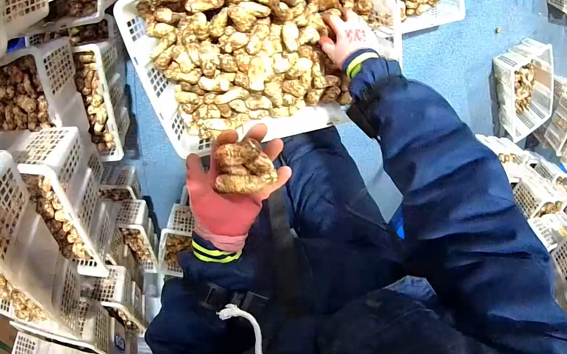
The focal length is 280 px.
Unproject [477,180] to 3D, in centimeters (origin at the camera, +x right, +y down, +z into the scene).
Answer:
(20.5, 0.5, 24.9)

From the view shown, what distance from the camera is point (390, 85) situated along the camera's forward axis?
359 mm

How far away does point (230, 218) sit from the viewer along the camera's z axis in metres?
0.34

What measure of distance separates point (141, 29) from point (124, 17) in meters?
0.06

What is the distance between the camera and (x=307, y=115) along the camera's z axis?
1.833 ft

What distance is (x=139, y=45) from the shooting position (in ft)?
1.37

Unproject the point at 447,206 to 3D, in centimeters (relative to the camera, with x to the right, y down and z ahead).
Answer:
(17.1, 3.1, 26.1)

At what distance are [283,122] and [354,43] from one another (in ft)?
0.72

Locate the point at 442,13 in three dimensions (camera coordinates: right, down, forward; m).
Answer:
(0.549, -0.553, 0.738)

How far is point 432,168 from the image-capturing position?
0.30 metres

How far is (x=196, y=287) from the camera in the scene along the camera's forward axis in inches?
12.73

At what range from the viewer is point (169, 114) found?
0.51 metres

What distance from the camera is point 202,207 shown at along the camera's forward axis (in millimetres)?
312

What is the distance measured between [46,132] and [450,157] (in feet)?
2.28

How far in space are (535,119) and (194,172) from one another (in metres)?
1.69

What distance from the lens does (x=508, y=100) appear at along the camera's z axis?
38.74 inches
